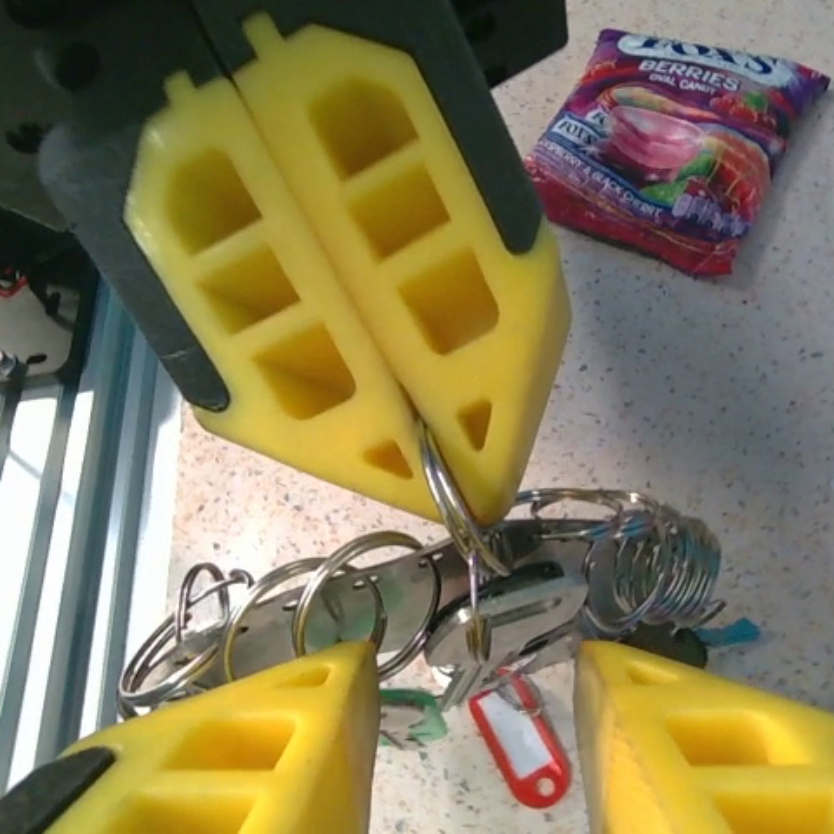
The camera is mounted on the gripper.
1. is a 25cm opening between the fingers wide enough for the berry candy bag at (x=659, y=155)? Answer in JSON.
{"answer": true}
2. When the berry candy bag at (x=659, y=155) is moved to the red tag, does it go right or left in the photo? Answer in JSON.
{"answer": "left"}
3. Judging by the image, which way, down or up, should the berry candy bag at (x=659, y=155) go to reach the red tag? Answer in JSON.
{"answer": "down"}
